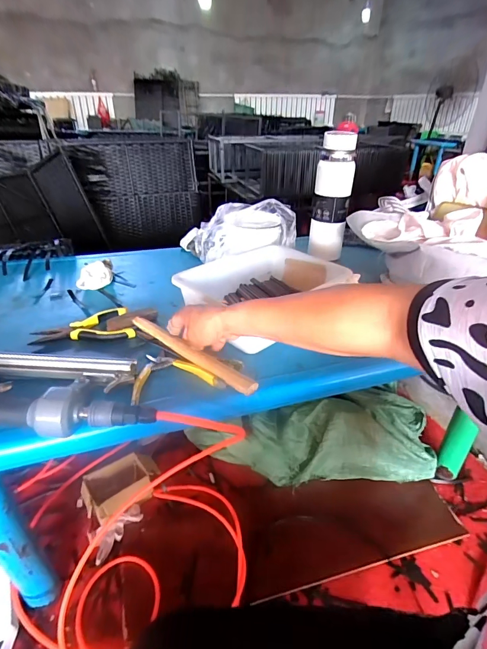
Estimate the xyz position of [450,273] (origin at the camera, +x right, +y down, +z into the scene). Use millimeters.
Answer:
(373, -92, 661)

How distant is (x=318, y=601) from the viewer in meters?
0.715

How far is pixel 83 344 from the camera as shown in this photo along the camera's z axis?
0.579 m

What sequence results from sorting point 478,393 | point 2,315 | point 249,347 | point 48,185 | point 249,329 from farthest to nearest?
point 48,185, point 2,315, point 249,347, point 249,329, point 478,393

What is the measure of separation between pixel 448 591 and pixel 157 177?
1.959 metres

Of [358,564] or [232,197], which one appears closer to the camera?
[358,564]

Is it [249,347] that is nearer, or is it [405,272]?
[249,347]

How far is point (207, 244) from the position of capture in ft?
2.720

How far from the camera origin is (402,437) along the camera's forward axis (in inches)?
36.59

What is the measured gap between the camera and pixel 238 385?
18.73 inches

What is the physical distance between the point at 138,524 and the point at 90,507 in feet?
0.363

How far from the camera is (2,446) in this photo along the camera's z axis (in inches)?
16.39

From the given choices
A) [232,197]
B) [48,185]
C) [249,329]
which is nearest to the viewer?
[249,329]

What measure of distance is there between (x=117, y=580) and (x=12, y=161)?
1.928 metres

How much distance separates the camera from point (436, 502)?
0.868m

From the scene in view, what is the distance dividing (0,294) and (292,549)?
2.611 ft

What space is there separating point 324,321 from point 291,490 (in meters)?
0.635

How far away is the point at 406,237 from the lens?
0.716 meters

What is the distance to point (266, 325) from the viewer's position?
435 mm

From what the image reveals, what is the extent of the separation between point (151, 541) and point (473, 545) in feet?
2.318

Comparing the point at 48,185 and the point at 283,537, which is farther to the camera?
the point at 48,185

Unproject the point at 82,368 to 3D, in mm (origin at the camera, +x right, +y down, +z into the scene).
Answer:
(-214, 58, 489)

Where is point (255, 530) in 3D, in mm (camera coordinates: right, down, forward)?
(27, 450, 803)
